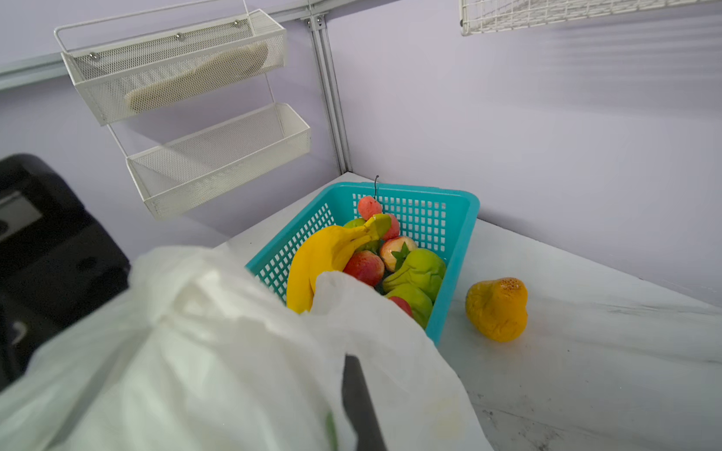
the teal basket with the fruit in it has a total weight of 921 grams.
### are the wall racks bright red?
no, they're white

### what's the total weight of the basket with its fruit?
921 grams

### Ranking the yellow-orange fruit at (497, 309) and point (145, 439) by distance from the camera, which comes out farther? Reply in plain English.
The yellow-orange fruit at (497, 309) is the more distant one.

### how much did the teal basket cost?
can't tell from the photo

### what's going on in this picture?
a teal plastic basket of fruit sits on a white marble-look surface in a corner, with a yellow fruit beside it, white mesh racks on the wall and a white plastic-like bag up close.

